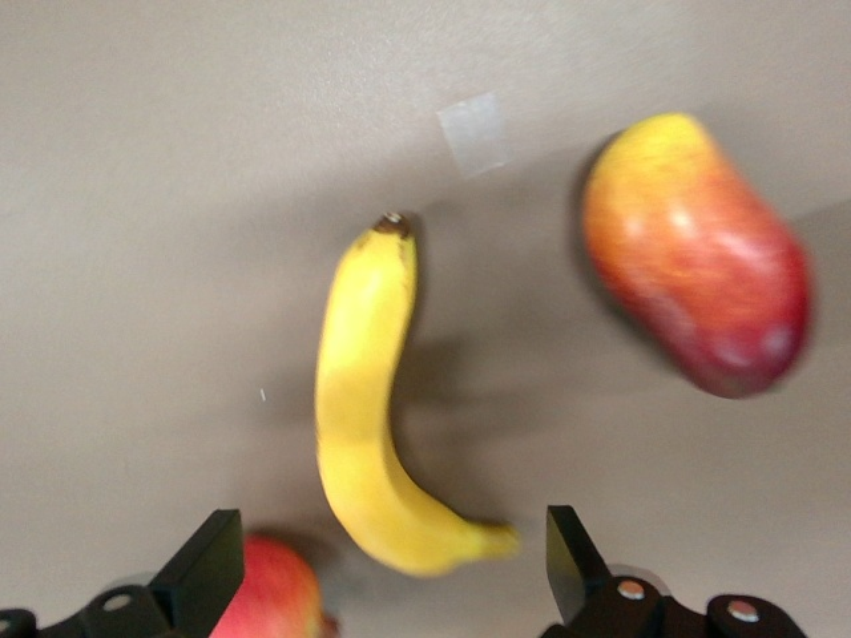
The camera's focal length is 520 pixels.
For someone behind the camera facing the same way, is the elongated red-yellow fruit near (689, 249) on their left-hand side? no
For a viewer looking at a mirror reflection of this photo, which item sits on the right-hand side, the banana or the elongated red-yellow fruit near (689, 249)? the banana
